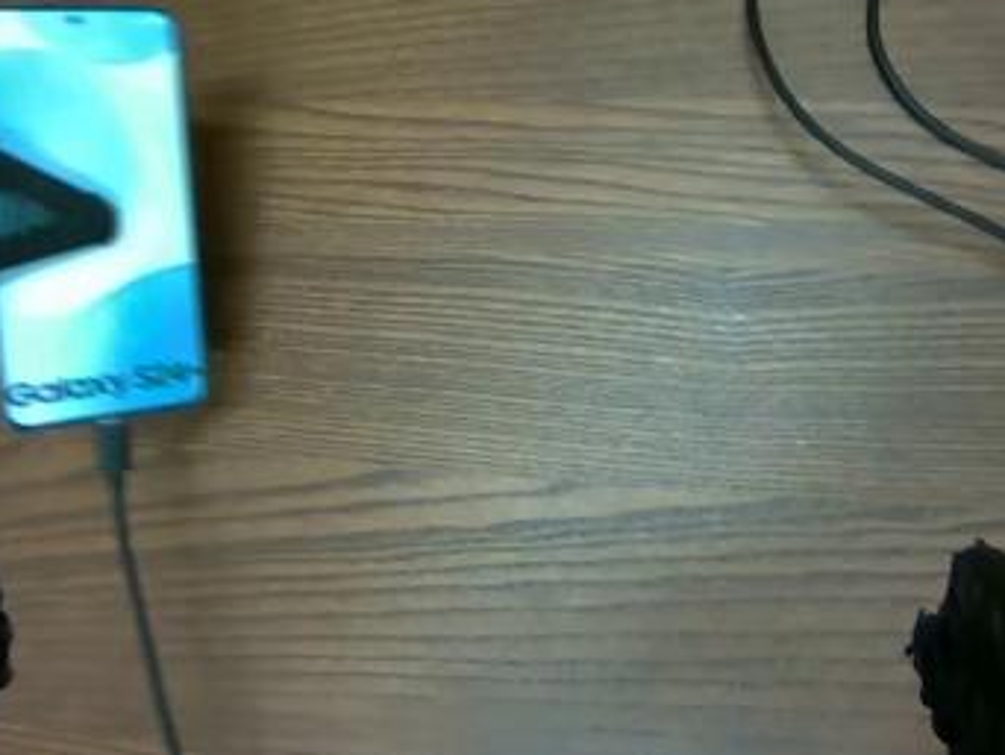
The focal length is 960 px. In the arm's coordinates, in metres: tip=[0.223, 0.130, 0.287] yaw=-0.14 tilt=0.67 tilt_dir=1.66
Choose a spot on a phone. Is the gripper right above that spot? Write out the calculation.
Phone: at (74, 69)
Where the gripper would land: (619, 488)
Offset right in the picture ≈ -0.194 m
Offset up in the picture ≈ 0.153 m
Picture right, in the arm's axes = (cos(yaw), sin(yaw)) = (cos(-0.14), sin(-0.14)) = (0.990, -0.140)
Picture up, in the arm's axes = (-sin(yaw), cos(yaw)) = (0.140, 0.990)
Move = offset right · picture right + offset up · picture up = -0.194 · (0.990, -0.140) + 0.153 · (0.140, 0.990) = (-0.171, 0.179) m
Target = tip + move = (0.223, 0.130) + (-0.171, 0.179) = (0.052, 0.309) m
Length of the move = √((-0.171)² + 0.179²) = 0.248 m
Lined up (within 0.02 m)? 0.248 ≥ 0.02, so no
